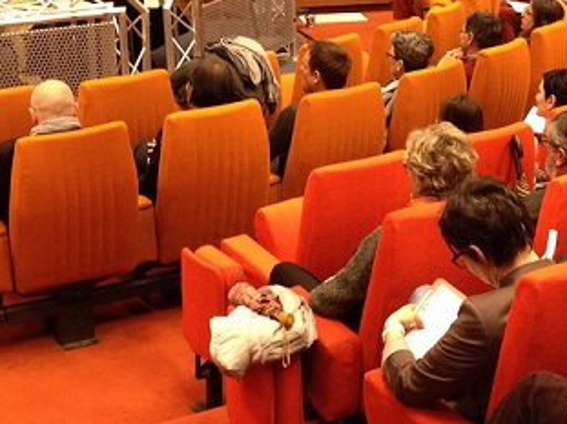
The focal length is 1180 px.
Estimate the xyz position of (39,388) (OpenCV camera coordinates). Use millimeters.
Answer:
(-814, 587, 4126)

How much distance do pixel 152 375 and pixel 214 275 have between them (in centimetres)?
92

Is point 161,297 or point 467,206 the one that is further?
point 161,297

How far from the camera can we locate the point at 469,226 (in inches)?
104

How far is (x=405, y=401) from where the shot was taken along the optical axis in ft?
8.90

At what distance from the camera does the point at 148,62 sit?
7.08m

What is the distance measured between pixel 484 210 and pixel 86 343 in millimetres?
2235

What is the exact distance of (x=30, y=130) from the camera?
4.96 metres

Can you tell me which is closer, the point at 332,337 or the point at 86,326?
the point at 332,337

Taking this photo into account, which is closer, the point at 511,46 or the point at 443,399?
the point at 443,399

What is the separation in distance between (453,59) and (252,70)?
988 mm

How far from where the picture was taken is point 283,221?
3.86 m

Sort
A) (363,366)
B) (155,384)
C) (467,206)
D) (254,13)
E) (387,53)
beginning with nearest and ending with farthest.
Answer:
(467,206) → (363,366) → (155,384) → (387,53) → (254,13)

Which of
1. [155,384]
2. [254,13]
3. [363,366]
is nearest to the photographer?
[363,366]

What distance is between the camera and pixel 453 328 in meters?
2.57

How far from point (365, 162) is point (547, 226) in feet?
2.16

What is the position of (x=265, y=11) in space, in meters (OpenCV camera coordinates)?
(-0.13, -1.39, 8.12)

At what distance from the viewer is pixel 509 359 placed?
2428mm

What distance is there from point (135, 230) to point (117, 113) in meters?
0.81

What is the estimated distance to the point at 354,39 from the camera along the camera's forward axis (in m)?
6.07

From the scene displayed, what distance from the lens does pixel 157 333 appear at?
4.52 meters

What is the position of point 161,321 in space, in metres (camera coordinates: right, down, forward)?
(-0.46, 0.41, 4.64)

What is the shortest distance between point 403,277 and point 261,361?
41 centimetres
